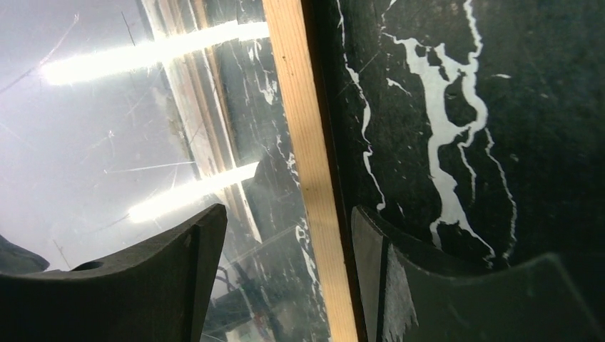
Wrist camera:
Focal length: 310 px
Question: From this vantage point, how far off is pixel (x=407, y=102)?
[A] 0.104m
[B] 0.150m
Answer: A

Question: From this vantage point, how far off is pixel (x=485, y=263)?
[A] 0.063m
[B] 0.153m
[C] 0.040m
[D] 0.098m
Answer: D

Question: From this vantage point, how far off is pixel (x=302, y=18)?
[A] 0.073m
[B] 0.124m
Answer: B

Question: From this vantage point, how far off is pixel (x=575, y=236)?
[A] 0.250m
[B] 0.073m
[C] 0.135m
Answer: B

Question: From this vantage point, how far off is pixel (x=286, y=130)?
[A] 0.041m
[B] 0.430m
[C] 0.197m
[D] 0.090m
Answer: C

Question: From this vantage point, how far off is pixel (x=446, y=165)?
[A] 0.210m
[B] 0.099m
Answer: B

